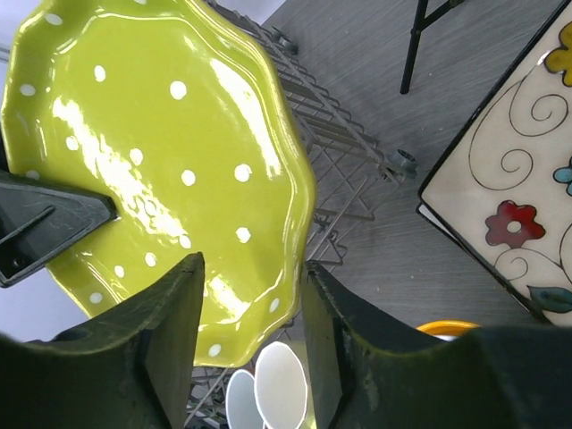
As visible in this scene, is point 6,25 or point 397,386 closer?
point 397,386

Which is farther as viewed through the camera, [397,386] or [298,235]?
[298,235]

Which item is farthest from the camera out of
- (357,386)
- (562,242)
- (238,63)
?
(562,242)

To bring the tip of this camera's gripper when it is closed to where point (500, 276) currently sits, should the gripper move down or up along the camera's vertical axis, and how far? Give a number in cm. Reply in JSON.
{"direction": "down", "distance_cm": 2.9}

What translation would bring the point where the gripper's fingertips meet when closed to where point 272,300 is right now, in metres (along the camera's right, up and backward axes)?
(0.007, -0.022, -0.026)

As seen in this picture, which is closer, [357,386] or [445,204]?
[357,386]

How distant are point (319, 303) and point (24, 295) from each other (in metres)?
0.89

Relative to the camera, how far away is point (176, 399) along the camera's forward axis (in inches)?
3.58

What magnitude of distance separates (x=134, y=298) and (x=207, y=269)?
0.10m

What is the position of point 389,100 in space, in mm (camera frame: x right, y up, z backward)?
(118, 131, -454)

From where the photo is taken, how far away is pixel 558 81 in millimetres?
291

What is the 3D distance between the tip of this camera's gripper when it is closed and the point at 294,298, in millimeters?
29

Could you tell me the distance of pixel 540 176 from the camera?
0.967ft

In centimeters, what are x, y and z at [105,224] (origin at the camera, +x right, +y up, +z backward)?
(-10.4, -0.6, -21.5)

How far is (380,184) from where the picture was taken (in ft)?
1.47

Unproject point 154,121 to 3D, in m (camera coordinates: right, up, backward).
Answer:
(-0.063, 0.044, -0.179)

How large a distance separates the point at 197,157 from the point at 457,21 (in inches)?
13.70

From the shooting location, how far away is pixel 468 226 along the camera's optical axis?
32.6cm

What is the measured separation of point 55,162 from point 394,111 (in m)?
0.36

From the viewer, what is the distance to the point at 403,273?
1.334 ft

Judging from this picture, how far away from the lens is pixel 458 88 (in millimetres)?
385

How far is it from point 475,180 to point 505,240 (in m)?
0.06

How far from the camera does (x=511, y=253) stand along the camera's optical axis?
0.980ft

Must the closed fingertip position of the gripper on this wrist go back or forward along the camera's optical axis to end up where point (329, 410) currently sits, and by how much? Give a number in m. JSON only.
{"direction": "back", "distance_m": 0.066}

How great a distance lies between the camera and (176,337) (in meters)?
0.09

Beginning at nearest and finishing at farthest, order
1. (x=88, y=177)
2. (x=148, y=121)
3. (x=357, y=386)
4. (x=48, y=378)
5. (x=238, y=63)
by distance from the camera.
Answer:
1. (x=48, y=378)
2. (x=357, y=386)
3. (x=238, y=63)
4. (x=148, y=121)
5. (x=88, y=177)

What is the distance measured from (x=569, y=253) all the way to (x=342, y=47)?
38.2 centimetres
